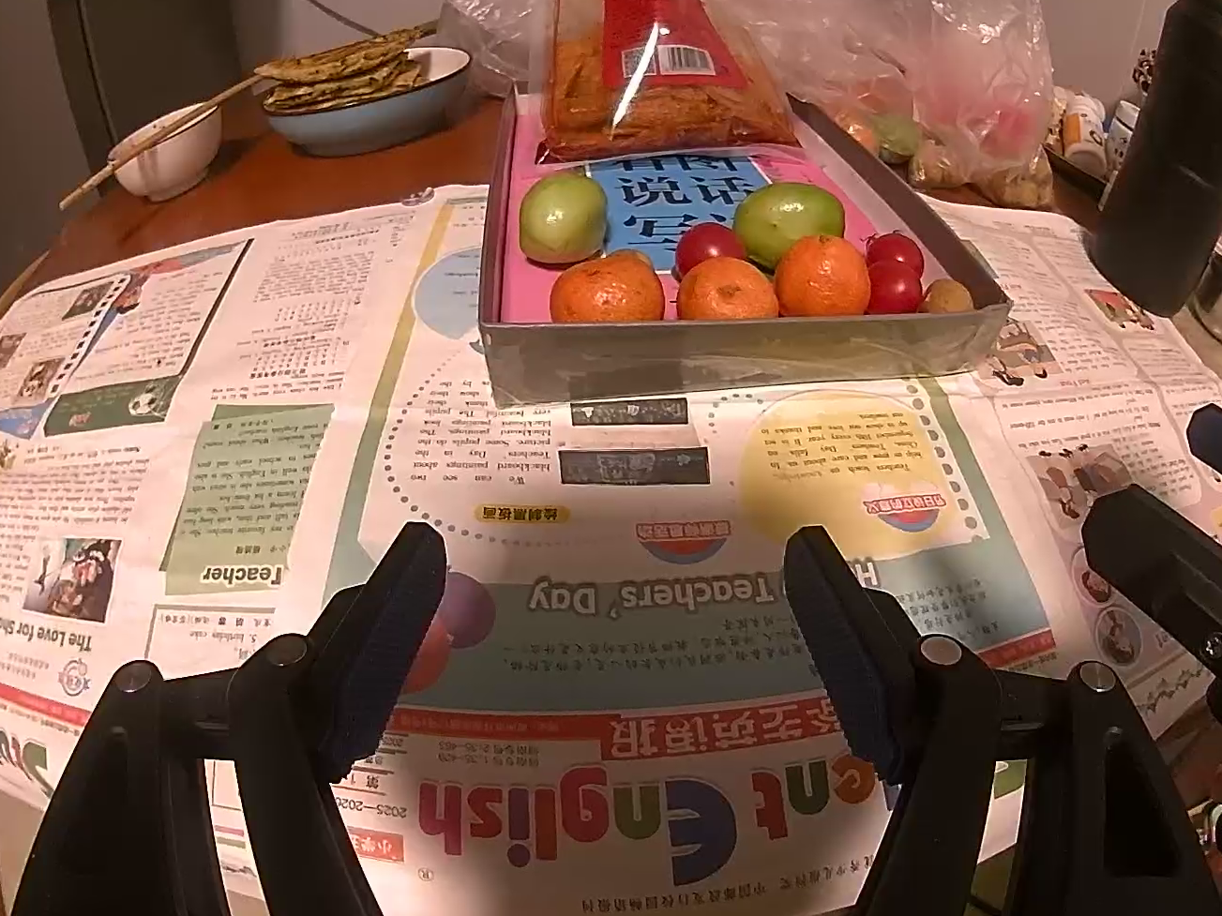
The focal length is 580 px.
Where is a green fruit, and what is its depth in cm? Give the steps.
Location: (562, 216)
Edges: (519, 217), (606, 217)
Span in the image = 606 - 519 = 87 px
Real span ≈ 3.9 cm
Depth = focal length * real span / span in the image = 580 * 3.9 / 87 = 26.0 cm
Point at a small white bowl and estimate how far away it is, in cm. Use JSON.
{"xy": [175, 165], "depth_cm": 33.8}
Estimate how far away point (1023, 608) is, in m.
0.156
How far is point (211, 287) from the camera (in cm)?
27.1
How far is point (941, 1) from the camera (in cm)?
28.2
